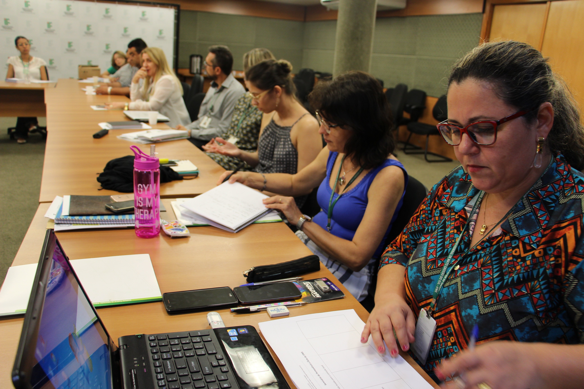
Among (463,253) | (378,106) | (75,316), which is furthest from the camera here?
(378,106)

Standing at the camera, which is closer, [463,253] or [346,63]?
[463,253]

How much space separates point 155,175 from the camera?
4.54ft

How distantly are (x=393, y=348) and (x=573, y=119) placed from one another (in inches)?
25.9

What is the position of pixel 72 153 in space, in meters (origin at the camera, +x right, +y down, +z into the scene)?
(-1.26, -0.23, 2.40)

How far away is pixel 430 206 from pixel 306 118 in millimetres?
1343

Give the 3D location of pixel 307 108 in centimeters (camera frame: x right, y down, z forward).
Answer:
(16, -86, 420)

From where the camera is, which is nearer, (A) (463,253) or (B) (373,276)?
(A) (463,253)

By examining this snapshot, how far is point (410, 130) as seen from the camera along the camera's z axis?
646cm

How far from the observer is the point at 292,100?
8.34ft

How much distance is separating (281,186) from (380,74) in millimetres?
6777

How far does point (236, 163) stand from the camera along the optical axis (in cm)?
307

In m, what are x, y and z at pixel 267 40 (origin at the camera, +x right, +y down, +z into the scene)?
(-0.63, -4.00, 10.87)

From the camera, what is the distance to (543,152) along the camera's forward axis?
93cm

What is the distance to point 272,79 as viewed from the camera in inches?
97.9

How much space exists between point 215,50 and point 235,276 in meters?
3.16

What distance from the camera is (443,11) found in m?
6.61

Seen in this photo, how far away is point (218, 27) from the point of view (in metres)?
10.3

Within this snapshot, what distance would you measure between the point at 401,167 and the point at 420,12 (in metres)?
6.53

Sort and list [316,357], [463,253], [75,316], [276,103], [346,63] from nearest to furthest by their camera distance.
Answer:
[75,316], [316,357], [463,253], [276,103], [346,63]

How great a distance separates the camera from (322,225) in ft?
5.94

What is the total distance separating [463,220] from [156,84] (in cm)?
379

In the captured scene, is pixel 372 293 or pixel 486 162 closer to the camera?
pixel 486 162
